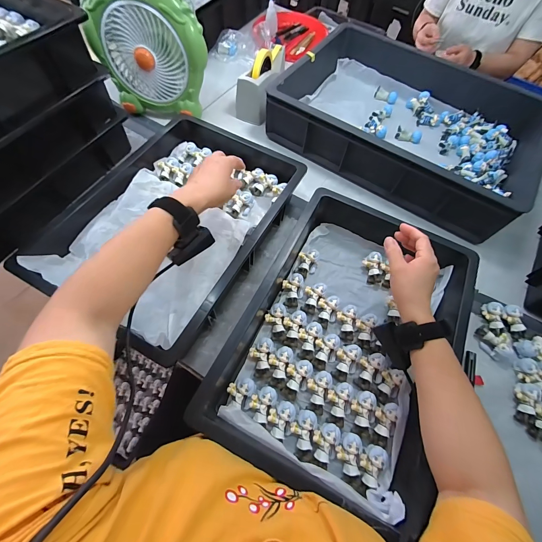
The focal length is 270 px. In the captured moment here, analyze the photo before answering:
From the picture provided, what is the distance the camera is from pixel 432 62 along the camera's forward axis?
73.7cm

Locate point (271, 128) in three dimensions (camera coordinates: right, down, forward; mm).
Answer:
(2, -368, 705)

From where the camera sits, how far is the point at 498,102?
0.70 m

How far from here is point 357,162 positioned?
0.62 metres

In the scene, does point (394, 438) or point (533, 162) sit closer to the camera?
point (394, 438)

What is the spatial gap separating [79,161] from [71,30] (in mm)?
209

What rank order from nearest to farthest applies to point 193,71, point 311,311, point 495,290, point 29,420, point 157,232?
point 29,420
point 157,232
point 311,311
point 495,290
point 193,71

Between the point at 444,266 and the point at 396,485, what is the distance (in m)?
0.38

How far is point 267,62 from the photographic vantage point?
2.425ft

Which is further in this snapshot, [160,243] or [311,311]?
[311,311]

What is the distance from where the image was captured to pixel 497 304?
49.6 cm

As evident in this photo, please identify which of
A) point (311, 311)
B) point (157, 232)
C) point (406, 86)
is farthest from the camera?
point (406, 86)

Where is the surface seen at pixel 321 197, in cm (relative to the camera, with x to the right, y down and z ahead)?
(9.8, -13.9, 51.4)

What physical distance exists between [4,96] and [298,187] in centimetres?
52.5

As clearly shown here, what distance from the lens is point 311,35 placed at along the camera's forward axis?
3.195 ft

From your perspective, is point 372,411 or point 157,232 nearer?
point 157,232

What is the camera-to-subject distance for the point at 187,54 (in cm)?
61.3

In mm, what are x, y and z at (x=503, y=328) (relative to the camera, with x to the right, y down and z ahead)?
(428, 106, 489)

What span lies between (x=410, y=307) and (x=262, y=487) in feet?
0.93

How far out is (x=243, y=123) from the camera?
759 millimetres

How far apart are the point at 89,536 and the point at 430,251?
45.4 centimetres

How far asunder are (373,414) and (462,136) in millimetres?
746

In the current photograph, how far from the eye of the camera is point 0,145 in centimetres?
44.0
